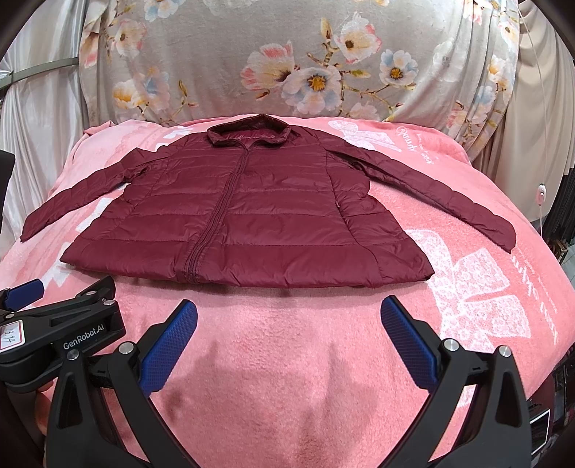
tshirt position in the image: no tshirt in this image
distance from camera to pixel [428, 208] (m): 0.360
distance camera to the floral cloth located at [287, 58] (m): 0.546
pixel [333, 51] to pixel [167, 245] straight line (m): 0.727
viewer distance to the pink blanket located at [287, 379] (m): 0.160
